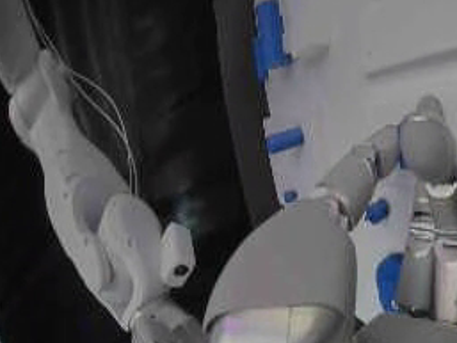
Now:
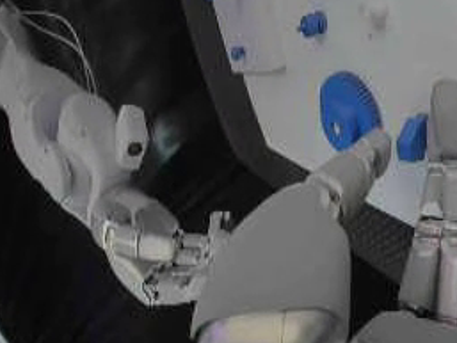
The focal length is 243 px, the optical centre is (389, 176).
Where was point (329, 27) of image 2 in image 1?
[391, 213]
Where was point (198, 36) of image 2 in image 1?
[240, 149]
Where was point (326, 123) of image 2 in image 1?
[384, 298]
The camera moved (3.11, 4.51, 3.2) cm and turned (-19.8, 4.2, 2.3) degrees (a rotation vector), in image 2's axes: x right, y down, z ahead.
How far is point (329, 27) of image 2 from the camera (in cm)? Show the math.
Same point in image 1: (391, 213)
Lens distortion: too large to triangulate
Depth ≈ 16.3 cm
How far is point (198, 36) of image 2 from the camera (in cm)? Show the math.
Same point in image 1: (240, 149)
Lens distortion: too large to triangulate
Depth ≈ 39.3 cm
